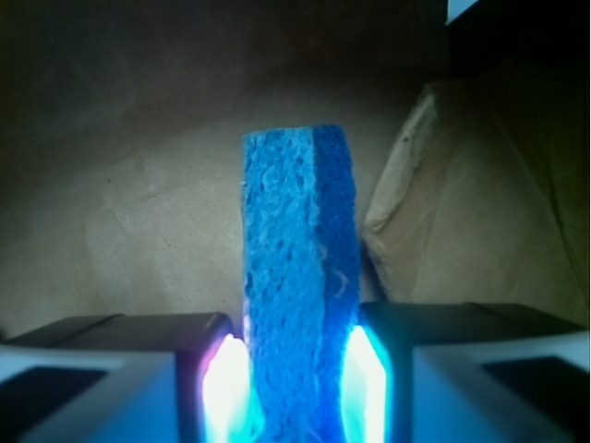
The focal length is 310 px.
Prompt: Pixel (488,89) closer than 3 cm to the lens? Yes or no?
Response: No

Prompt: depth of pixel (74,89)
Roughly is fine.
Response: 7 cm

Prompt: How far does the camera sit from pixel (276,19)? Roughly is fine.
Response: 7 cm

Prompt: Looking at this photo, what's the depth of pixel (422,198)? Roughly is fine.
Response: 8 cm

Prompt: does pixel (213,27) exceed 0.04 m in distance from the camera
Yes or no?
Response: Yes

